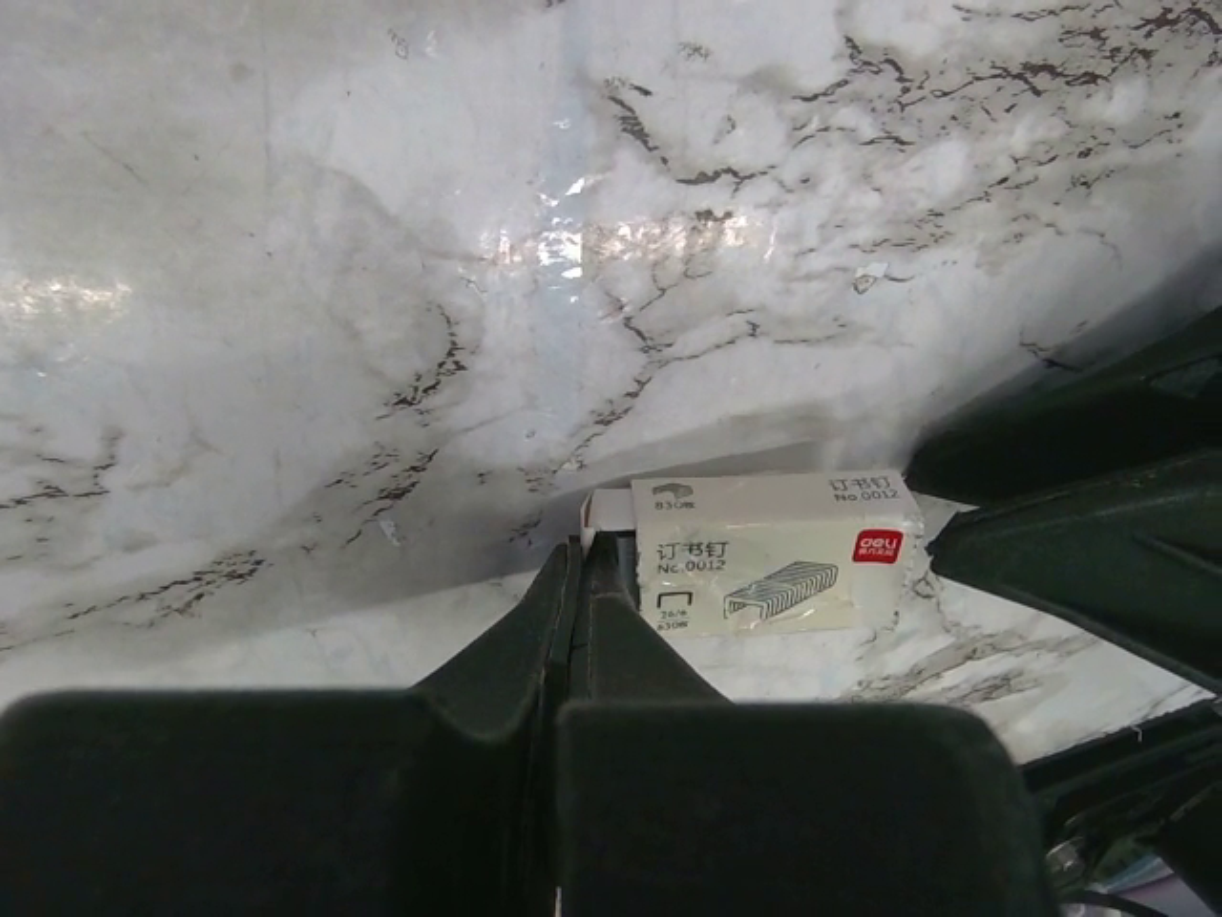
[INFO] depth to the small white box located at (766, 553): 14 centimeters
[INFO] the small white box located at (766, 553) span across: 3 centimeters
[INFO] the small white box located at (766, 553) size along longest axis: 5 centimeters
